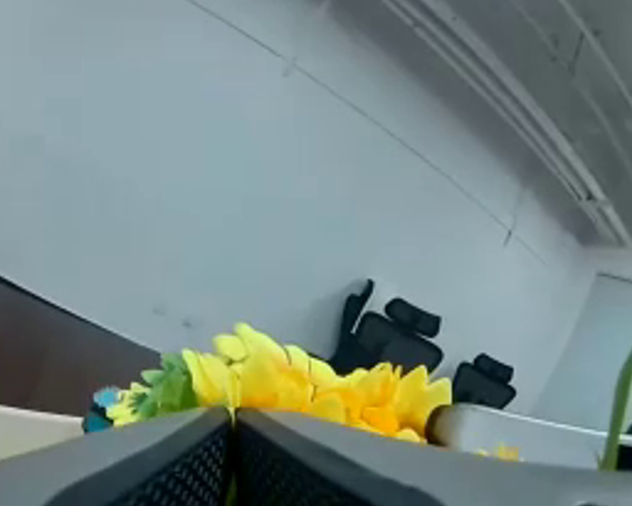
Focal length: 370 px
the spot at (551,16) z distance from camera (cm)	245
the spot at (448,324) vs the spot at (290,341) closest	spot at (290,341)
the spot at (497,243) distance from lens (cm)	317
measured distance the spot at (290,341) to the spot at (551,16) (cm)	318
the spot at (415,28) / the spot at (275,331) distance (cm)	216
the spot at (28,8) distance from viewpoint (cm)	143
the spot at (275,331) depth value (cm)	246
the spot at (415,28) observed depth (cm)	212
